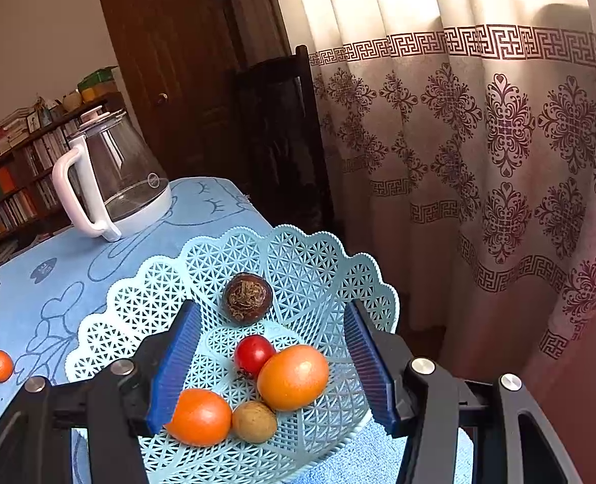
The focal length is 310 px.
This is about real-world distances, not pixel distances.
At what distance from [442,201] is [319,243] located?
571 millimetres

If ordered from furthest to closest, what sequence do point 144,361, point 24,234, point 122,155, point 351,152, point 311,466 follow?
1. point 24,234
2. point 351,152
3. point 122,155
4. point 311,466
5. point 144,361

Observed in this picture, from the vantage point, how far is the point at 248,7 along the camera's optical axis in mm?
1255

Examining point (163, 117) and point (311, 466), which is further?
point (163, 117)

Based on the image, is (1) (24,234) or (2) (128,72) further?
(1) (24,234)

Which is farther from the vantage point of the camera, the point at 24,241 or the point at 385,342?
the point at 24,241

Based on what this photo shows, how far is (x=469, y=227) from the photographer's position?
21.58 inches

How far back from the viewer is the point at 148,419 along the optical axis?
0.060 meters

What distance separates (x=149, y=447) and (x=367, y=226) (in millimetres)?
1097

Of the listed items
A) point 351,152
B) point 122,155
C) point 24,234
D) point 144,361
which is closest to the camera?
point 144,361

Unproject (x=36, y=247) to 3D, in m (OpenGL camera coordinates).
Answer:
(-0.551, -0.018, -0.496)

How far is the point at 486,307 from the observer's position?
524mm

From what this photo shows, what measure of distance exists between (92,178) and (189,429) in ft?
1.270

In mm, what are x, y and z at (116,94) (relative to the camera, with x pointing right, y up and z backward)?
(-1096, 904, -1529)

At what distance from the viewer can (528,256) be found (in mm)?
466

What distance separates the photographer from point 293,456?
125 millimetres

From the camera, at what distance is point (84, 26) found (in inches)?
51.04

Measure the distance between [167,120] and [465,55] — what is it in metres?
1.858

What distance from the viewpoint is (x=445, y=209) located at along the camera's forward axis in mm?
703

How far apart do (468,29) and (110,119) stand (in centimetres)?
56.7

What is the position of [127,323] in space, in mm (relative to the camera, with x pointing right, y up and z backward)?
(-133, -67, -216)

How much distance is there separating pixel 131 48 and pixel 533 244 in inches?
85.71

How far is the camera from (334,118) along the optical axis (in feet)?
3.415
